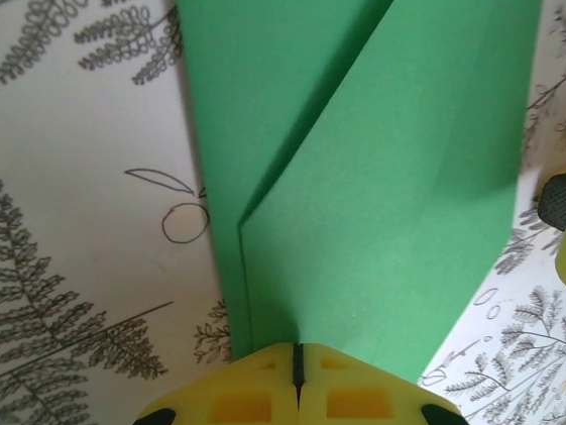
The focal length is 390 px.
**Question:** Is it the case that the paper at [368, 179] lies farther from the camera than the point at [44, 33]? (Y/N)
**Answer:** Y

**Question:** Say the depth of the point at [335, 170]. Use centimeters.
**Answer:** About 8.2cm from the camera.

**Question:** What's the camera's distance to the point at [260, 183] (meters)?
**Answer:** Maybe 0.075m.

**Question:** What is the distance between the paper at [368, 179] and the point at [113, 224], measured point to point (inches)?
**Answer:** It's about 2.1in.

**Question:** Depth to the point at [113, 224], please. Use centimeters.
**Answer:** The camera is 6.6cm from the point at [113, 224].

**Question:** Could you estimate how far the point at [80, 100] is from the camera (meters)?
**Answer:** About 0.058m from the camera.

